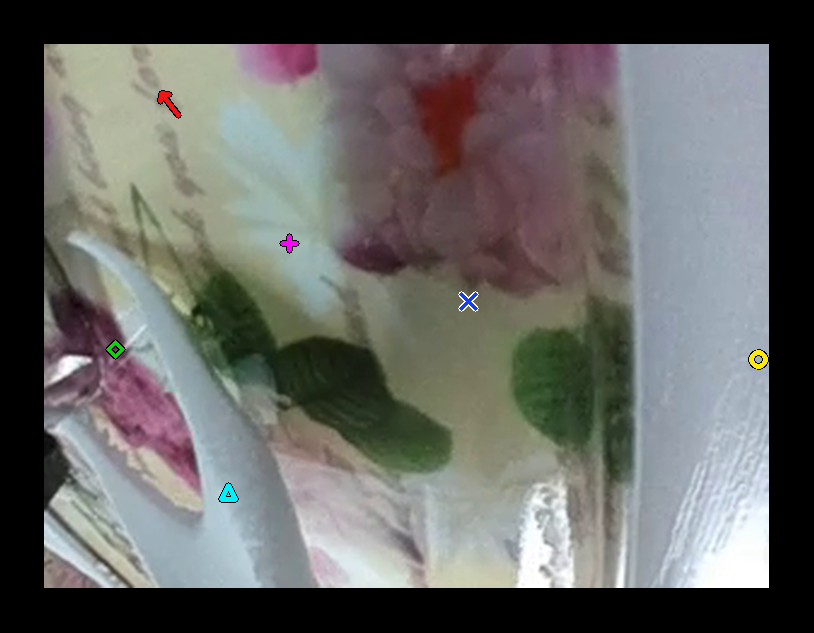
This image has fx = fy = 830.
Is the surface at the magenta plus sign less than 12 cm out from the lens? Yes.
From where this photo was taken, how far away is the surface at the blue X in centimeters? 7.7 cm.
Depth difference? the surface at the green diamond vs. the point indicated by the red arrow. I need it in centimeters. 4.0 cm.
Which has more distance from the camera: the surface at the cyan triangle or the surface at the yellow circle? The surface at the cyan triangle.
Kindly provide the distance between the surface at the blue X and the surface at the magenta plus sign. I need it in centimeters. 2.0 cm.
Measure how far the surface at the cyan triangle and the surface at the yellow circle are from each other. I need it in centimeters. 6.3 cm.
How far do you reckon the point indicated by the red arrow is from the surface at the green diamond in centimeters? 5.2 cm.
